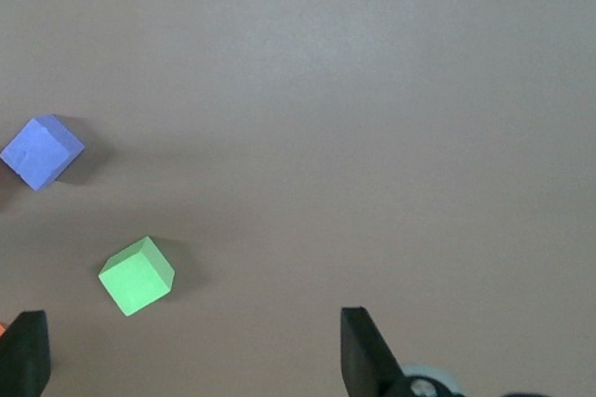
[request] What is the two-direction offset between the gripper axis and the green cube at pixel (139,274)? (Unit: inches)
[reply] left by 3.5 in and down by 5.7 in
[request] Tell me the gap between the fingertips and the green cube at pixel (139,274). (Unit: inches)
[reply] 16.7 in
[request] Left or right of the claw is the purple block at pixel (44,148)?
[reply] left
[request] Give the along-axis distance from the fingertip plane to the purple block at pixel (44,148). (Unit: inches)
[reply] 15.4 in
